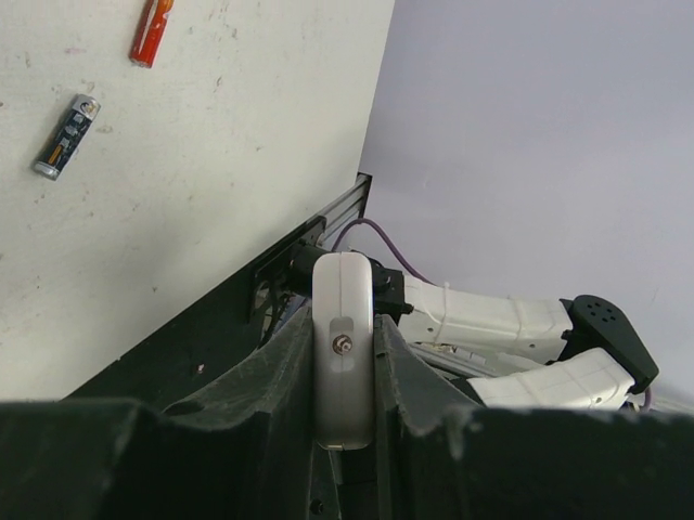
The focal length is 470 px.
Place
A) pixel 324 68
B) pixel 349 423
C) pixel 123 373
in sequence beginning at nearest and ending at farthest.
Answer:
pixel 349 423 → pixel 123 373 → pixel 324 68

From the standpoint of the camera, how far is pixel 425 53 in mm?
711

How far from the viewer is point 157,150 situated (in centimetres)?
28.9

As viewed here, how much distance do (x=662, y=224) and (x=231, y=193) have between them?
67.3 cm

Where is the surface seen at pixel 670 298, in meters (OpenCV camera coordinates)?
(0.543, 0.065, 0.760)

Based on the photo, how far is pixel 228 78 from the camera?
33.4 centimetres

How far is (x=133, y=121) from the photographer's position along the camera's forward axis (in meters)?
0.263

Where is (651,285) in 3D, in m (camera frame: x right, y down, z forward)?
(0.509, 0.043, 0.760)

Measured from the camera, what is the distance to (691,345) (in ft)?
2.570

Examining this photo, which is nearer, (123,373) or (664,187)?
(123,373)

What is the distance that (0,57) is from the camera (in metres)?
0.186

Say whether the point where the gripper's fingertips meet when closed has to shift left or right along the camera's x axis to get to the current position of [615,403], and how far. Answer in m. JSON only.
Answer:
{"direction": "right", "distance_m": 0.267}

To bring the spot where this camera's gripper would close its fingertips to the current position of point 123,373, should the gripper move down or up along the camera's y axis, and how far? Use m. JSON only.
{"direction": "down", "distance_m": 0.060}

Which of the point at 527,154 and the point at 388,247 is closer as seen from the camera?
the point at 527,154

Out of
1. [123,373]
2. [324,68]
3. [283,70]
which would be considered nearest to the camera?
[123,373]

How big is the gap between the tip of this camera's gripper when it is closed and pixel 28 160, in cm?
16.6

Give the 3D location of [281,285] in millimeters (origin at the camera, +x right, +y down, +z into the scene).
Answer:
(-77, 30, 557)

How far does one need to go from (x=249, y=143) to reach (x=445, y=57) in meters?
0.439

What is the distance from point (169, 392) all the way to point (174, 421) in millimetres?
400

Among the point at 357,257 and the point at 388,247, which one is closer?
the point at 357,257

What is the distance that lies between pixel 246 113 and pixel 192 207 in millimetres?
88

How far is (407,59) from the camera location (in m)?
0.722

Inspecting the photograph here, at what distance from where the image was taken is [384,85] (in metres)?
0.747

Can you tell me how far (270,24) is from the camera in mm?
361

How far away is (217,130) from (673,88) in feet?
2.089

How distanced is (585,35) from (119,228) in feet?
2.155

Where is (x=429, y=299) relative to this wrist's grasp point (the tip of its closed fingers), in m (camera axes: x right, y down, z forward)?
(0.092, 0.025, 0.368)
